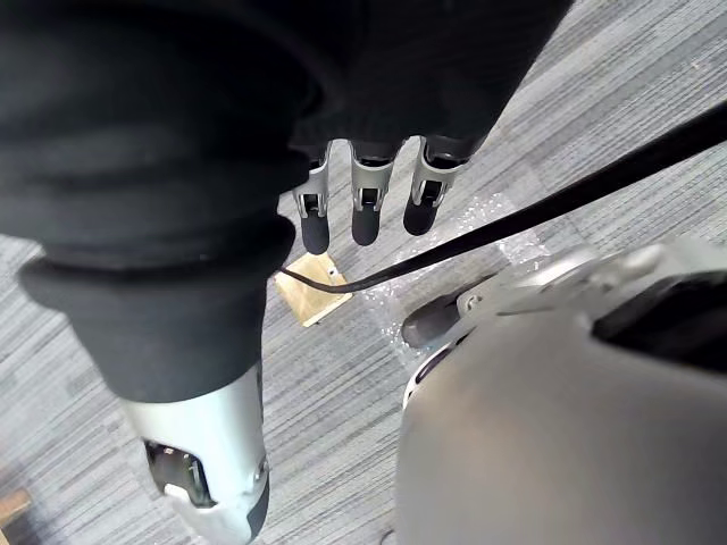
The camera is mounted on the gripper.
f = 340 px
- Is pixel (559, 501) at a shallower depth than pixel (546, 349)?
= yes
- Farther one, pixel (18, 416) or pixel (677, 220)?
= pixel (18, 416)
- distance from camera to pixel (317, 517)? Measure in inches. Number only.
= 25
- What's the spatial distance between pixel (546, 349) and pixel (559, 501)? Measure in inches. Number only.
= 2
- Under 7 inches from the camera, pixel (557, 485)?
= yes
- Next, the distance between pixel (18, 416) and pixel (317, 517). Measure in inches. Number only.
= 28
- Does pixel (322, 107) lie beyond 4.4 inches of the camera?
= no
